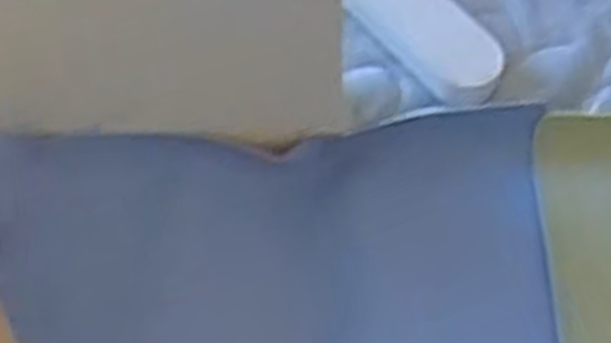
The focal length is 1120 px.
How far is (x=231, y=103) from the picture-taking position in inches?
22.47

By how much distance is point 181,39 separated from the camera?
56.5 cm

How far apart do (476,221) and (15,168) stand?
22.9cm

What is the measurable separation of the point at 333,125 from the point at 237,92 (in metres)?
0.052

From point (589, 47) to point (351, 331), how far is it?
0.214 metres

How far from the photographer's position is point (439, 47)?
2.014 feet

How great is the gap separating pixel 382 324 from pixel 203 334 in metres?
0.086

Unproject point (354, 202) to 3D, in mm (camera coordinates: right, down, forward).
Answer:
(24, 15, 558)

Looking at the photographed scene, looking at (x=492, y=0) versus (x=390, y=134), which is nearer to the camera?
(x=390, y=134)

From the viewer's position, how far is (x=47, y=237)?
55.9 cm

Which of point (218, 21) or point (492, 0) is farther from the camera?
point (492, 0)

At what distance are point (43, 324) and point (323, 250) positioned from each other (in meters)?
0.139

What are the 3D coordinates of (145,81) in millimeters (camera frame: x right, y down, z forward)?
(-81, -46, 567)

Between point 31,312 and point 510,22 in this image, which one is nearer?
point 31,312

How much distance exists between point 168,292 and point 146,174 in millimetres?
62

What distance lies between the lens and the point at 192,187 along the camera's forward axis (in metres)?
0.571

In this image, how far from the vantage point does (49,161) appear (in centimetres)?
56.4

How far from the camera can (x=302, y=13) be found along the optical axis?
1.832 ft

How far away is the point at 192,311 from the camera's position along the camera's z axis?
21.69 inches

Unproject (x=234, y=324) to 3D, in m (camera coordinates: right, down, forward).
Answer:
(-0.034, 0.074, 0.547)

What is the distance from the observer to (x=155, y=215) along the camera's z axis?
0.568 m
